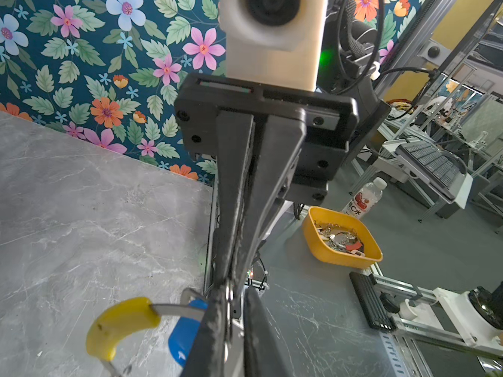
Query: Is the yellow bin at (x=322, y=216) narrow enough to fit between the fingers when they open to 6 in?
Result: No.
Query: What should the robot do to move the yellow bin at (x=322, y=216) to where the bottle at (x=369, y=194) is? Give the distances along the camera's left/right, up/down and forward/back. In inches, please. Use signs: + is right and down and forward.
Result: [7.2, -2.4, 2.1]
